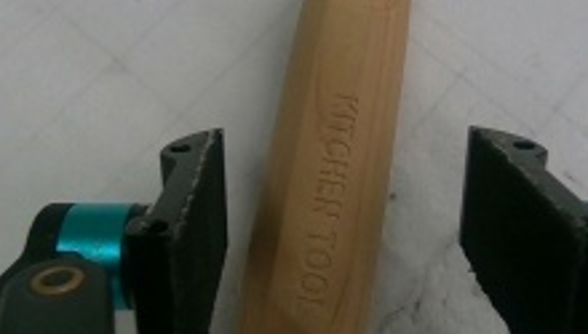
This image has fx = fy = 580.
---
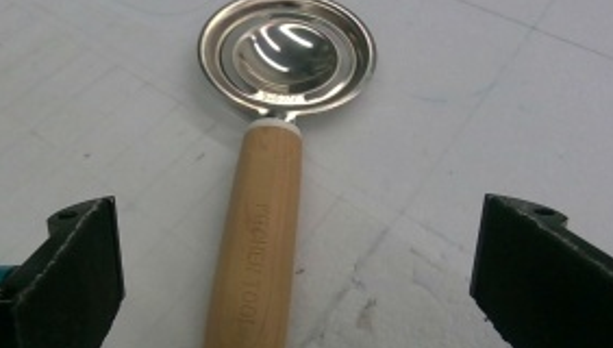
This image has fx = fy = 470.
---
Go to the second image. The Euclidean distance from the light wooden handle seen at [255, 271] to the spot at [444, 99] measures 115 millimeters.
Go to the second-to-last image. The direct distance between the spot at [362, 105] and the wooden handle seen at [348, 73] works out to 7 millimeters.
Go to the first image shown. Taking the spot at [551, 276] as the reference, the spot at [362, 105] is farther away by 34 millimeters.
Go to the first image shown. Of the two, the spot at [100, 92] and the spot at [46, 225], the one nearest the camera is the spot at [46, 225].
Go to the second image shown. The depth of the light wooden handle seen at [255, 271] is 134 millimeters.
